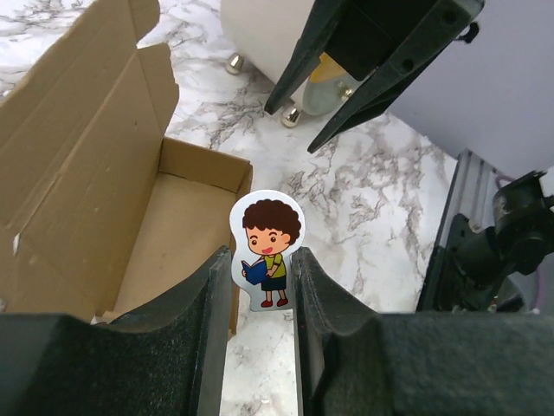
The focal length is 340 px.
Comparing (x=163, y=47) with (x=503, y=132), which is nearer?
(x=163, y=47)

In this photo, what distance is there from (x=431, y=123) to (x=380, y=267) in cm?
40.4

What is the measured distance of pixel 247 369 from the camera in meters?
0.289

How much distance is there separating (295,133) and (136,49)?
0.914 ft

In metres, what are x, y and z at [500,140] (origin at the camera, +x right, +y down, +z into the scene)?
(0.420, -0.136, 0.639)

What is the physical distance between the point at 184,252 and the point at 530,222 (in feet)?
1.179

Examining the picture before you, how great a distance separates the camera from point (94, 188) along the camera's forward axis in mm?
210

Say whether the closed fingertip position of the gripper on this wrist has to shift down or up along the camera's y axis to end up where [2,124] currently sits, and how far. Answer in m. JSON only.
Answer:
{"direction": "up", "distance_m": 0.054}

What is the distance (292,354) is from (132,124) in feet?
0.784

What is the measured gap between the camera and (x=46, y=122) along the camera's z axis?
0.525 ft

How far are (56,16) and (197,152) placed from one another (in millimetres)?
310

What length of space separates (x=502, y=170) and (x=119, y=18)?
0.707m

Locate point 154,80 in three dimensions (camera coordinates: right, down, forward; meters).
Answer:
(-0.108, -0.113, 0.289)

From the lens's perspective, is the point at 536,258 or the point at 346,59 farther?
the point at 536,258

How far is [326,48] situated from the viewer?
0.835 ft

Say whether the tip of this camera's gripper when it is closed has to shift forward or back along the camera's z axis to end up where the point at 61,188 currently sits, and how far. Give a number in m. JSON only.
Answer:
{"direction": "forward", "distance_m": 0.027}

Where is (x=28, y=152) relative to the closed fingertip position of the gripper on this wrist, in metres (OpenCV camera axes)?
(-0.105, -0.045, 0.000)

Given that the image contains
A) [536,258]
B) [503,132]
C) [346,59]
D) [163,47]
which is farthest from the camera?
[503,132]

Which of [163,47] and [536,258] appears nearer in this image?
[163,47]

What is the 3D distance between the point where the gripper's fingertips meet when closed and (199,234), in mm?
207

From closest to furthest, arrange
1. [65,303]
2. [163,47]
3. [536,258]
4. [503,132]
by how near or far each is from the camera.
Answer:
[65,303], [163,47], [536,258], [503,132]

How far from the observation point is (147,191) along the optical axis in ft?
1.047

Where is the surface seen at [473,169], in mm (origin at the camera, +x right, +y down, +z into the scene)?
(371, -83, 647)

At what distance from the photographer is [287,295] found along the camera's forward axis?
0.139 metres

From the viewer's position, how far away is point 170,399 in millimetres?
61

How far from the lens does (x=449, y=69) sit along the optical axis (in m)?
0.611

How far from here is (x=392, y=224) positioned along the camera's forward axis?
469 mm
